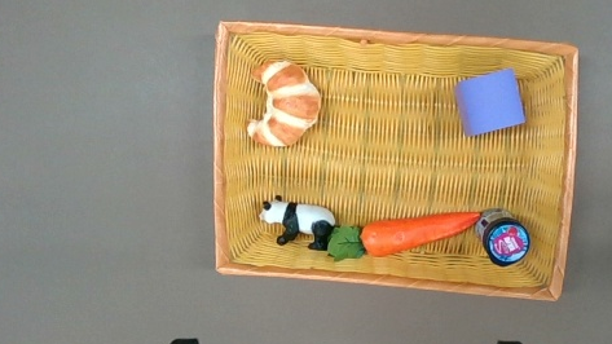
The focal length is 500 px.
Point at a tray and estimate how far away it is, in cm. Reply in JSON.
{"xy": [388, 35], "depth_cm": 54.0}
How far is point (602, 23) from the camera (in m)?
0.59
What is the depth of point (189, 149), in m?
0.62
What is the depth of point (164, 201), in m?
0.63
